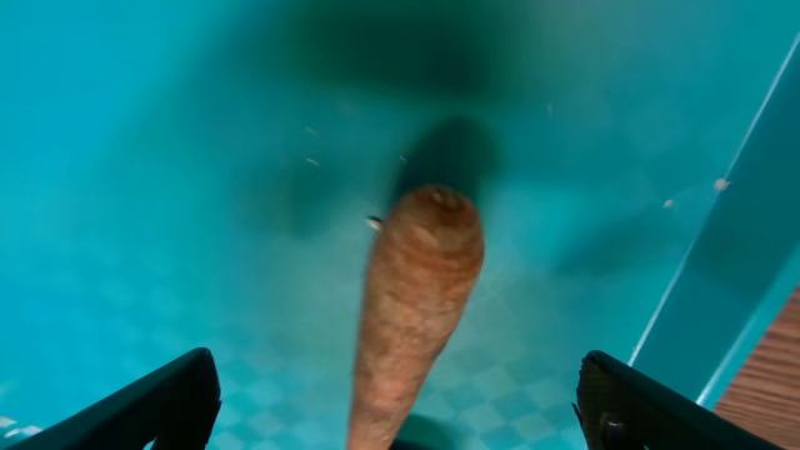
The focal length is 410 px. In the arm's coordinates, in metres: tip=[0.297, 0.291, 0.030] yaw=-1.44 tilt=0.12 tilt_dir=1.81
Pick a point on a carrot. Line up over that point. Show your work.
Carrot: pixel (426, 260)
Where the gripper would land: (398, 352)
Gap right in the picture ~ 0.007 m
Gap up in the picture ~ 0.028 m
Picture right, in the arm's axes = (cos(yaw), sin(yaw)) = (cos(-1.44), sin(-1.44)) = (0.130, -0.991)
Picture up, in the arm's axes = (-sin(yaw), cos(yaw)) = (0.991, 0.130)
Move = gap right * picture right + gap up * picture up = 0.007 * (0.130, -0.991) + 0.028 * (0.991, 0.130) = (0.029, -0.003) m
New position = tip + move = (0.297, 0.291) + (0.029, -0.003) = (0.326, 0.288) m
Length of the move = sqrt(0.029**2 + (-0.003)**2) = 0.029 m
Lined up before moving (within 0.02 m)? 0.029 >= 0.02, so no
